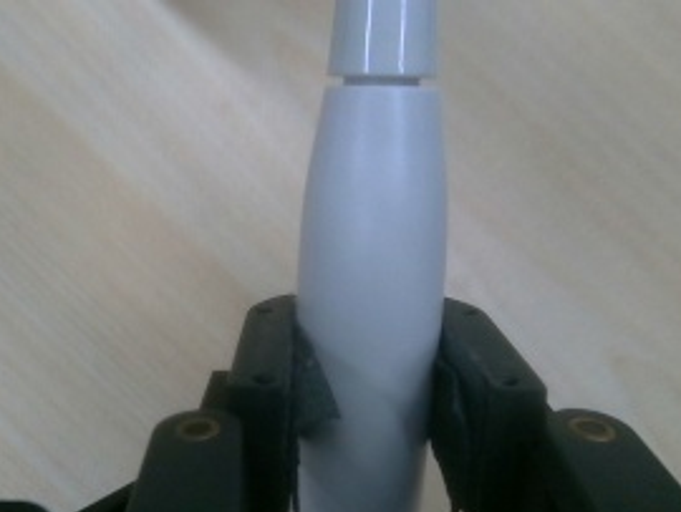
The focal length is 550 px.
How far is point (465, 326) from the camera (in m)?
0.09
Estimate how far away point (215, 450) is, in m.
0.07
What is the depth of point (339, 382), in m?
0.09
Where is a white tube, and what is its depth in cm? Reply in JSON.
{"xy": [374, 208], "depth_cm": 8.1}
